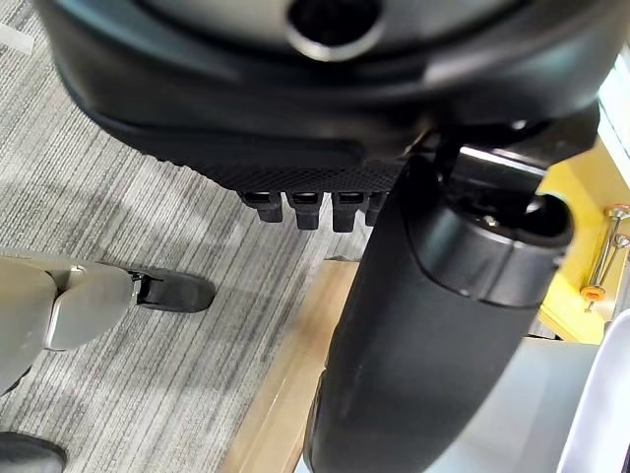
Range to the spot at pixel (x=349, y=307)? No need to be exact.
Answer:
Approx. 3 in.
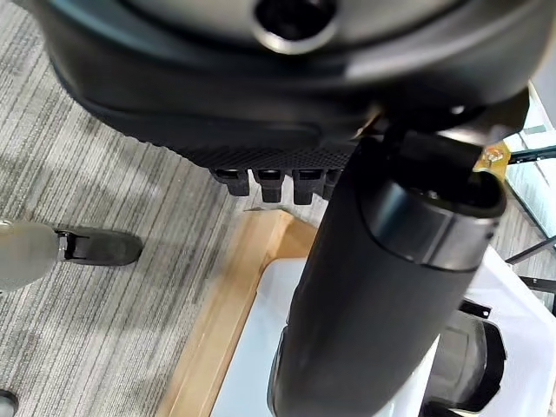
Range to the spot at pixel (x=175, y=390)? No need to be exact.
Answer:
Approx. 19 in.
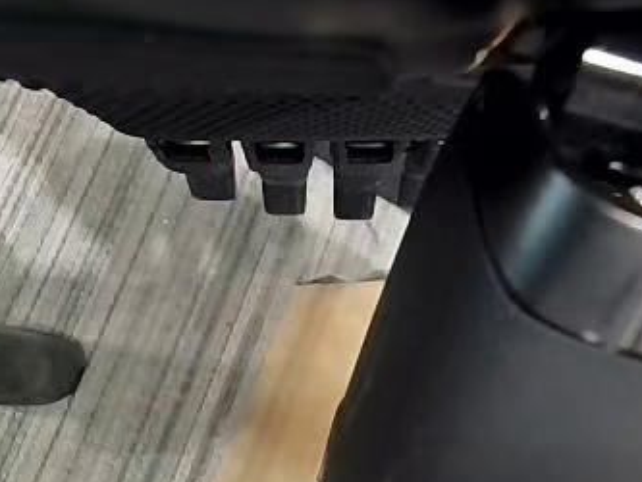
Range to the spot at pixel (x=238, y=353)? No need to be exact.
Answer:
Approx. 22 in.
